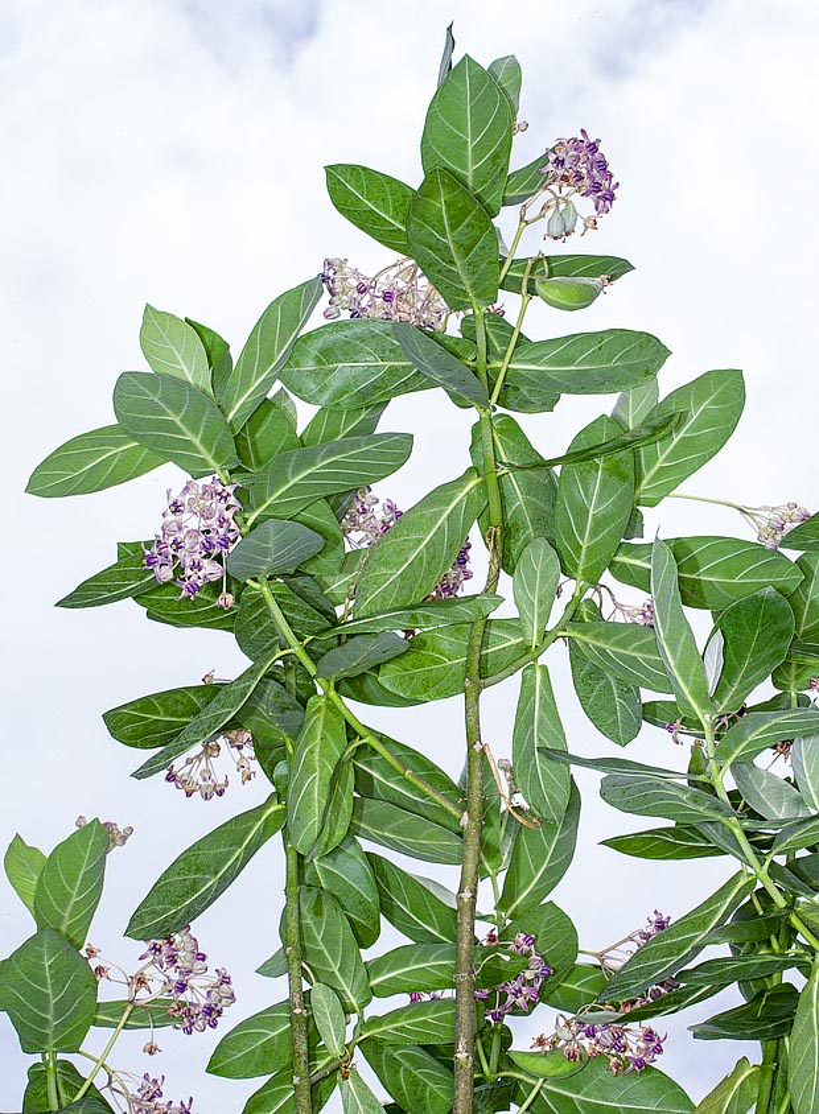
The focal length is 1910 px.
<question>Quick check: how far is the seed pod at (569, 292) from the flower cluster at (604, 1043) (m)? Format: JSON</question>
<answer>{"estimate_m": 0.67}</answer>
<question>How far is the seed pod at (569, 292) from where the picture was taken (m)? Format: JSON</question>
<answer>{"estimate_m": 1.71}</answer>
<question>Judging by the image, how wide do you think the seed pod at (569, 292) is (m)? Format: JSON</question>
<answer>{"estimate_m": 0.03}</answer>
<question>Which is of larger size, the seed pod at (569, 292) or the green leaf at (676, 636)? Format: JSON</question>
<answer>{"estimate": "green leaf"}</answer>
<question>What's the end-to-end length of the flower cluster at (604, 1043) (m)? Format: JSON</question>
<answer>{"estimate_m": 0.11}</answer>
